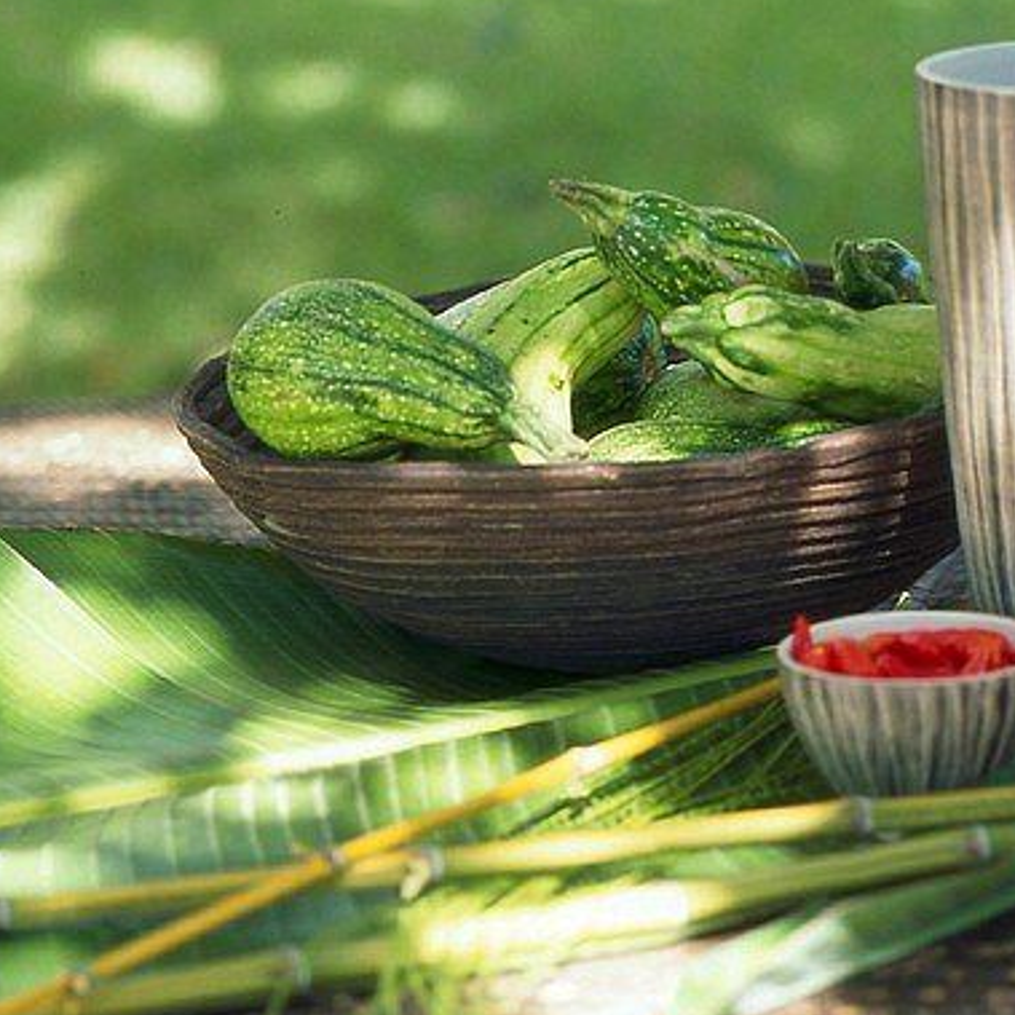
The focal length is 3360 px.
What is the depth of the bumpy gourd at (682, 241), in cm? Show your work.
Edge pixels: (551, 193), (799, 255)
True size: about 13.6 cm
Apparent size = sqrt((799 - 551)^2 + (255 - 193)^2) = 256 px
Depth = focal length * true size / apparent size = 3360 * 13.6 / 256 = 178.5 cm
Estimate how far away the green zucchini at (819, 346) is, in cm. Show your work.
Edge pixels: (663, 334), (941, 363)
True size: about 14.4 cm
Apparent size = sqrt((941 - 663)^2 + (363 - 334)^2) = 280 px
Depth = focal length * true size / apparent size = 3360 * 14.4 / 280 = 172.8 cm
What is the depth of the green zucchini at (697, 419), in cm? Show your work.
Edge pixels: (587, 449), (835, 423)
True size: about 12.9 cm
Apparent size = sqrt((835 - 587)^2 + (449 - 423)^2) = 249 px
Depth = focal length * true size / apparent size = 3360 * 12.9 / 249 = 174.1 cm
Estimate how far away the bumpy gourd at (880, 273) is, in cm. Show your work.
Edge pixels: (830, 274), (927, 274)
True size: about 5.3 cm
Apparent size = 927 - 830 = 97 px
Depth = focal length * true size / apparent size = 3360 * 5.3 / 97 = 183.6 cm
